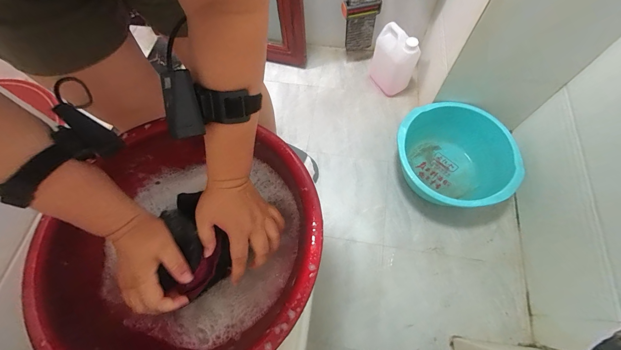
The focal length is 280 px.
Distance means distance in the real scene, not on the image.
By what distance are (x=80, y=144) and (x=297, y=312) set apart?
30.1 centimetres

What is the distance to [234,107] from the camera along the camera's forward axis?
1.031ft

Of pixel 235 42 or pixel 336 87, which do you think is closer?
pixel 235 42

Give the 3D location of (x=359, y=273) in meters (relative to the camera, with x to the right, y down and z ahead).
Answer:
(0.148, 0.300, 0.848)

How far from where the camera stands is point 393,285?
32.89 inches

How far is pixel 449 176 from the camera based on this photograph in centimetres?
95.3

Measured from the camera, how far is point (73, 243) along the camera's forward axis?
15.78 inches

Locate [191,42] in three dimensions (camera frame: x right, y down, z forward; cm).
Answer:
(-12.1, -13.5, 28.6)

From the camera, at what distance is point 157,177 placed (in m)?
0.485

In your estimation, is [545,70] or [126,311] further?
[545,70]

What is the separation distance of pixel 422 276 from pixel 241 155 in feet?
2.404

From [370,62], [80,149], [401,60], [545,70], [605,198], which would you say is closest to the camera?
[80,149]

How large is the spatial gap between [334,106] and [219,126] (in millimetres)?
806

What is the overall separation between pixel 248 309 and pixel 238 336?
35 millimetres

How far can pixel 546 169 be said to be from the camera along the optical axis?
0.805m

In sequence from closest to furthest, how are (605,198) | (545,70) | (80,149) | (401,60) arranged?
(80,149) < (605,198) < (545,70) < (401,60)

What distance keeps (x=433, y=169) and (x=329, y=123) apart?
40.3 cm

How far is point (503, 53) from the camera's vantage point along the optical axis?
0.845 m

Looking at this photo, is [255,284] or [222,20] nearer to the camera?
[222,20]

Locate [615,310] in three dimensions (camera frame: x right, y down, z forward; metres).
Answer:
(0.618, 0.275, 0.568)

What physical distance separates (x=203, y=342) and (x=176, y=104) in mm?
316

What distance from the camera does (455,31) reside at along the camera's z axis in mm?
765

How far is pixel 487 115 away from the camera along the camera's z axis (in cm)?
86.5
